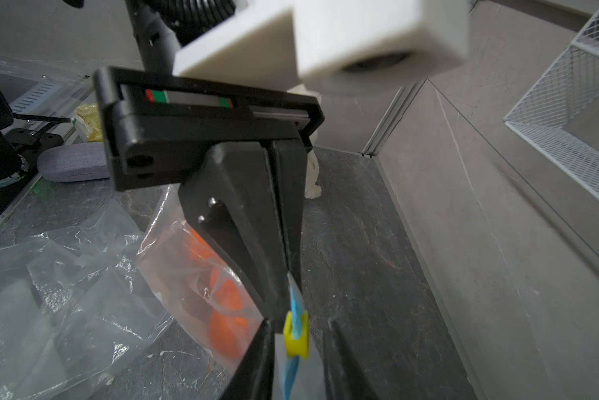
Please estimate the fingertips' distance from the yellow slider seen at (297, 334). Answer in inches.
Answer:
Approx. 0.4 inches
